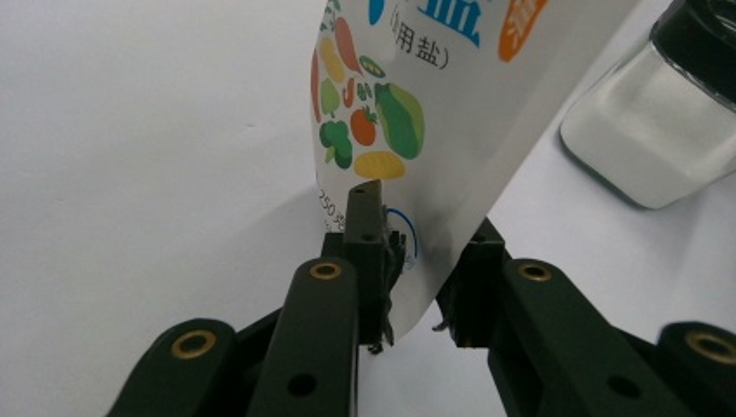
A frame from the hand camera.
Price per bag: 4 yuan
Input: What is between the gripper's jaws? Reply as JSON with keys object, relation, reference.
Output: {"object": "white printed bag", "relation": "between", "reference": "gripper jaws"}
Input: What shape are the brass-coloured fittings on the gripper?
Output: Round rings
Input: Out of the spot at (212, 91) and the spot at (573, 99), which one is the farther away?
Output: The spot at (573, 99) lies farther out.
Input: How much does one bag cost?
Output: One bag costs 4 yuan.
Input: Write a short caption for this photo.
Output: A black gripper holds a white bag printed with colourful vegetables, near a clear jar with a black lid.
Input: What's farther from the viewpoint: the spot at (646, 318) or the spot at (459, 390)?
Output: The more distant is the spot at (646, 318).
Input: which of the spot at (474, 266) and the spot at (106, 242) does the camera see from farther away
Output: It's the spot at (106, 242).
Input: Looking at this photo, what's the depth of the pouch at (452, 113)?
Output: The camera is 71 millimetres from the pouch at (452, 113).
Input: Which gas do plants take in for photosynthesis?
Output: Plants take in carbon dioxide for photosynthesis.
